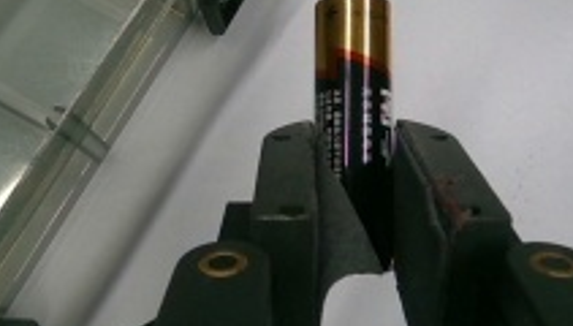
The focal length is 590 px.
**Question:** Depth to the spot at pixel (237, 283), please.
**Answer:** 0.070 m, roughly.

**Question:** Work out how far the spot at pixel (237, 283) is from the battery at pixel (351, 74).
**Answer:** My estimate is 0.065 m.

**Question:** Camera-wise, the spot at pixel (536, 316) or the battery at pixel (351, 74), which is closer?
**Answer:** Looks like the spot at pixel (536, 316).

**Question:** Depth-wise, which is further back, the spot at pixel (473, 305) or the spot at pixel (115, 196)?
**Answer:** Farther: the spot at pixel (115, 196)

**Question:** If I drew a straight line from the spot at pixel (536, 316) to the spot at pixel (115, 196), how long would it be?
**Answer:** It comes to 0.182 m.

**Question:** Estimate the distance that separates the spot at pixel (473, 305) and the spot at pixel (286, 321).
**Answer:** It comes to 0.025 m.

